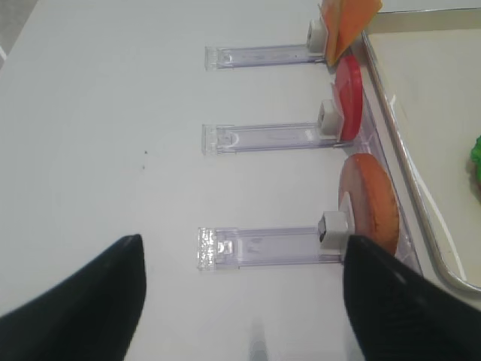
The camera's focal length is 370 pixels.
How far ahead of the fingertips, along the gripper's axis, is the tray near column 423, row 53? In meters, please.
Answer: 0.38 m.
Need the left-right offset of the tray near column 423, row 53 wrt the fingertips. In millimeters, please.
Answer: Right 230 mm.
